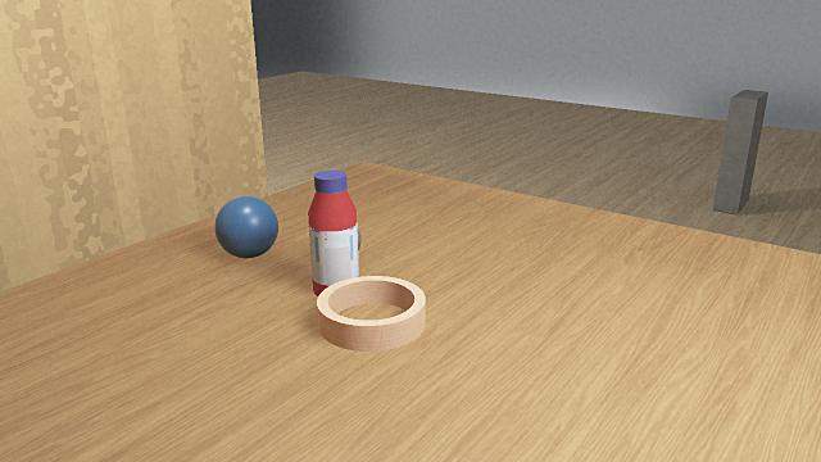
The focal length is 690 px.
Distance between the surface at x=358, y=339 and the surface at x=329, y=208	12.8 cm
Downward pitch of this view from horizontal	22°
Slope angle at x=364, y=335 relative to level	90°
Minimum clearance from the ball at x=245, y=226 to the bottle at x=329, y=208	7.6 cm
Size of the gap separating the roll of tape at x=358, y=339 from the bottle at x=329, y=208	0.8 cm
